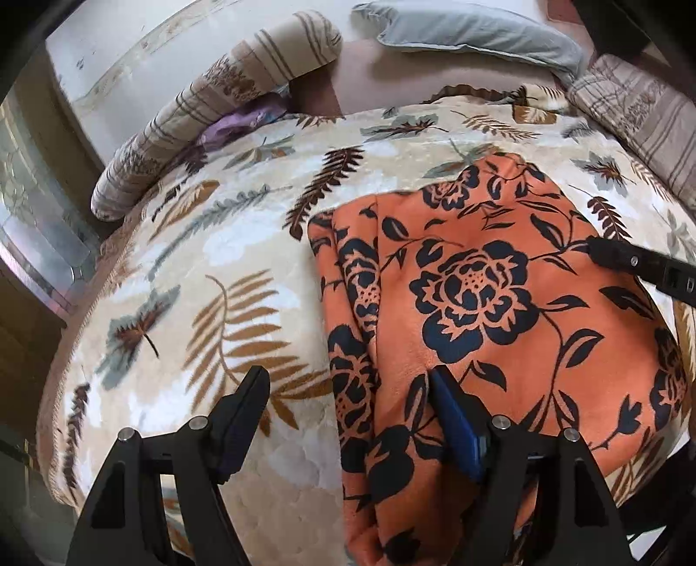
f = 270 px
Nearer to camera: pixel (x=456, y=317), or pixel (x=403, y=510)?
pixel (x=403, y=510)
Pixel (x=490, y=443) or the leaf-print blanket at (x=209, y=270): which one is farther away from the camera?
the leaf-print blanket at (x=209, y=270)
